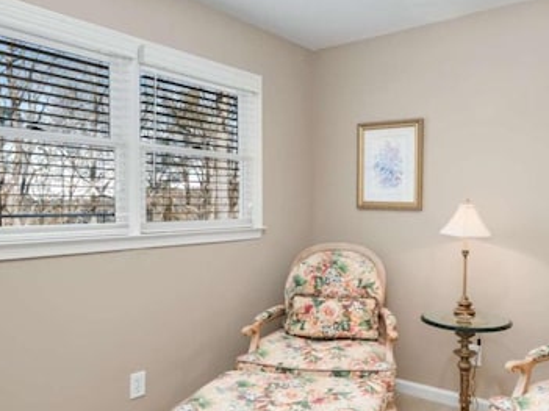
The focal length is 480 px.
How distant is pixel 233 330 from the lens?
3.08 m

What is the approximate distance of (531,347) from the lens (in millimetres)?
2556

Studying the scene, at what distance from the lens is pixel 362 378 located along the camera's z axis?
2.31m

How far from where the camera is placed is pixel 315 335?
2804 millimetres

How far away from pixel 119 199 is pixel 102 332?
67 cm

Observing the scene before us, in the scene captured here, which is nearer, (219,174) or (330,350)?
(330,350)

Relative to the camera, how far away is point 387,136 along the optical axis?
3.24 m

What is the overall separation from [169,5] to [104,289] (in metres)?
1.55

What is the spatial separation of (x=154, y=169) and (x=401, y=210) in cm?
158

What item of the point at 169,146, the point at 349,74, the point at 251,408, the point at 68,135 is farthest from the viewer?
the point at 349,74

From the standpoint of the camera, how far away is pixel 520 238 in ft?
8.59

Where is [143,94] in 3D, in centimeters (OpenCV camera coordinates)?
(-67, -59, 270)

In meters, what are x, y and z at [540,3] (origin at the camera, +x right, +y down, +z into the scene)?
(1.51, -1.15, 2.54)

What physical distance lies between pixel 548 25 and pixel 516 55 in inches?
8.6

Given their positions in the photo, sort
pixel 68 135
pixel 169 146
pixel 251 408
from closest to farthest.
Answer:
pixel 251 408, pixel 68 135, pixel 169 146

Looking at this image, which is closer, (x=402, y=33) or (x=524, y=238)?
(x=524, y=238)

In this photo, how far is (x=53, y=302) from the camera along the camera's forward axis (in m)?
2.31

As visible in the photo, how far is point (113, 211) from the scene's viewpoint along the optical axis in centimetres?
260

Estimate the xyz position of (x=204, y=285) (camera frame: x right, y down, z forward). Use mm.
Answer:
(-400, 477, 2924)

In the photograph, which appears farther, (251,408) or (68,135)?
(68,135)

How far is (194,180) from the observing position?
118 inches

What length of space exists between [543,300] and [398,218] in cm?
107

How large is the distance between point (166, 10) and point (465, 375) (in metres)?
2.59
